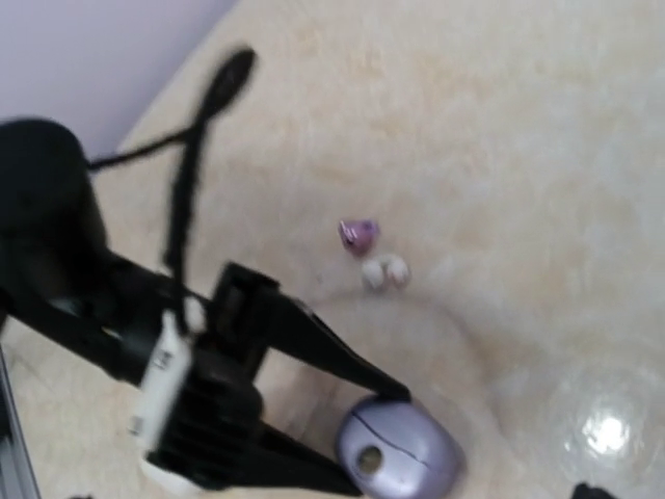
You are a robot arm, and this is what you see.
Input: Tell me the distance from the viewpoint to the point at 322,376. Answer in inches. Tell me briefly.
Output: Roughly 12.3 inches from the viewpoint.
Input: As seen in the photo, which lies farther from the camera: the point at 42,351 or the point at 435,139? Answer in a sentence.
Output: That would be the point at 42,351.
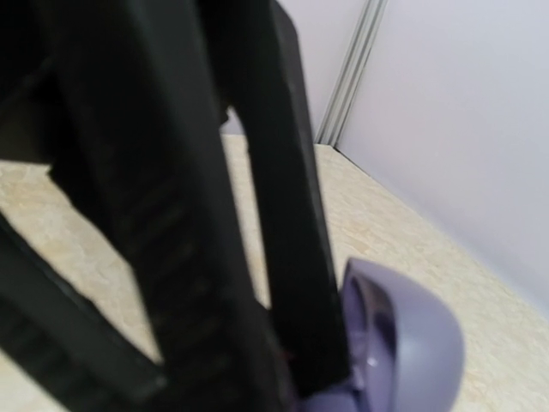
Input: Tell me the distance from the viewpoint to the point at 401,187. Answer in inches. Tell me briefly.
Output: Roughly 30.3 inches from the viewpoint.
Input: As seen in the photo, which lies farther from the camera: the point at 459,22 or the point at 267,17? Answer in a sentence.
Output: That would be the point at 459,22.
